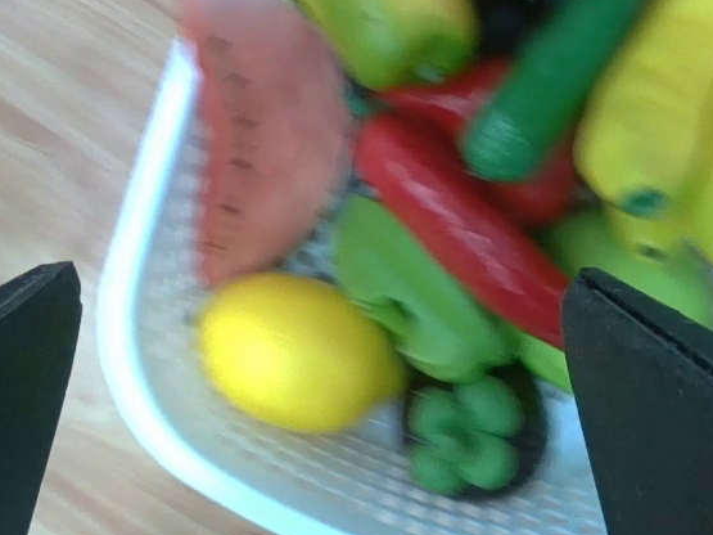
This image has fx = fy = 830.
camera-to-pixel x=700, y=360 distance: 10 centimeters
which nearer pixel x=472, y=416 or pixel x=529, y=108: Pixel x=529, y=108
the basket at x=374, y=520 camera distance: 33 centimeters
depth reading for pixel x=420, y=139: 31 centimeters
